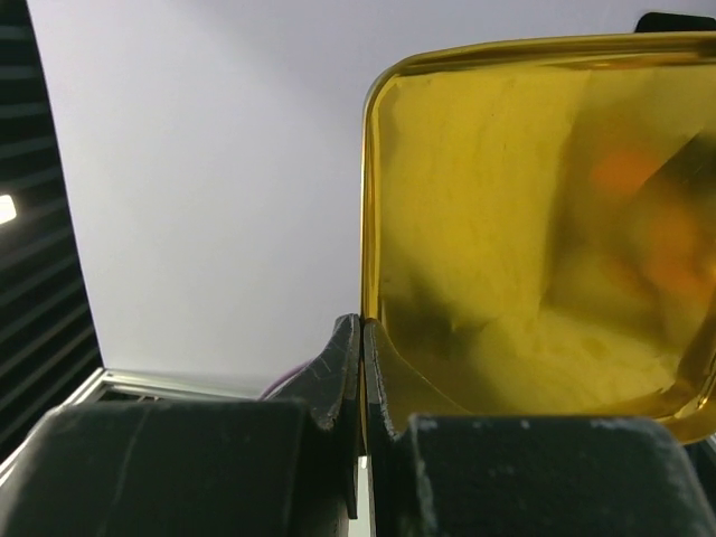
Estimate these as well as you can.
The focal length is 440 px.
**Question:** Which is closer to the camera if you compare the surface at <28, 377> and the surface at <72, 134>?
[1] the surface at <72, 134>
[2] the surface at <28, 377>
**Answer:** 1

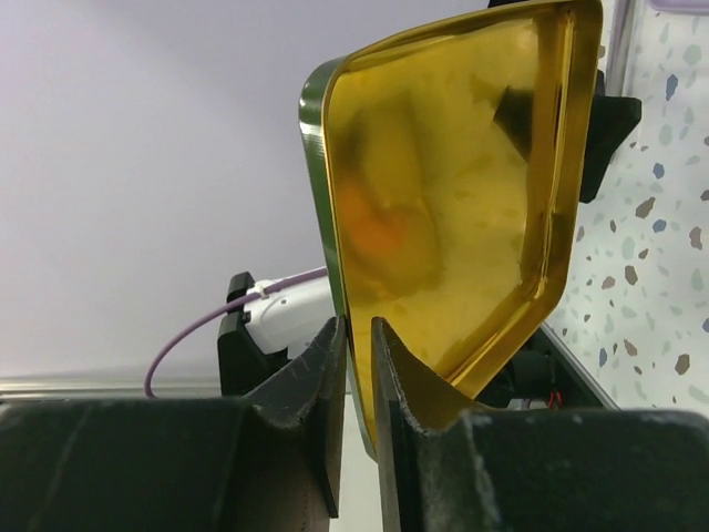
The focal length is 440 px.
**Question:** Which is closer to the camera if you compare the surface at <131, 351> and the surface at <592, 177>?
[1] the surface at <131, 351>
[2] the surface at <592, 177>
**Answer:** 2

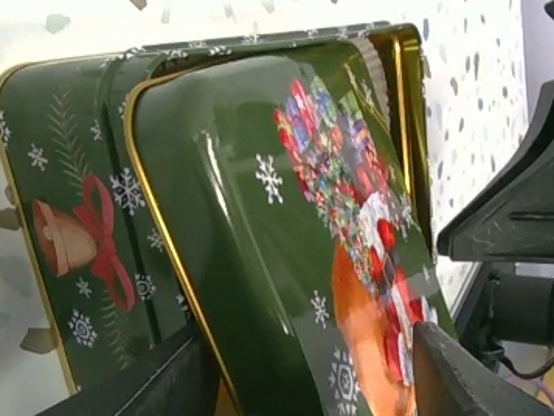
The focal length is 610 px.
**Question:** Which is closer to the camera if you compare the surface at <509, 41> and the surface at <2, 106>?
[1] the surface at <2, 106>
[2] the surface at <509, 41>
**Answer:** 1

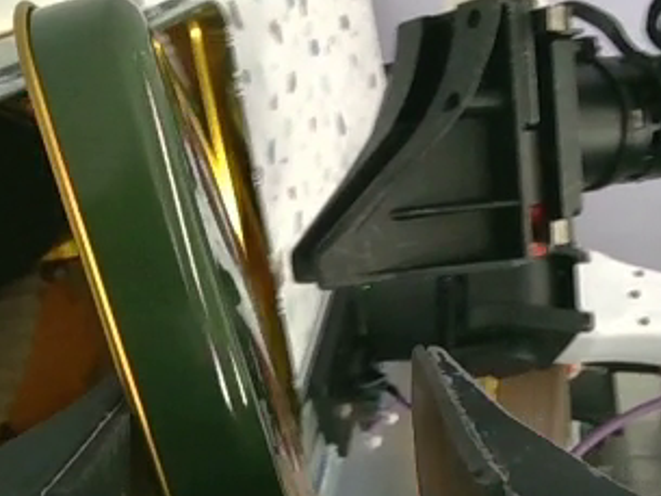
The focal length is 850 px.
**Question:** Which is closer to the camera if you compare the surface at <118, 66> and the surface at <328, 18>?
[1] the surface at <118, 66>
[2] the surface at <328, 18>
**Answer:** 1

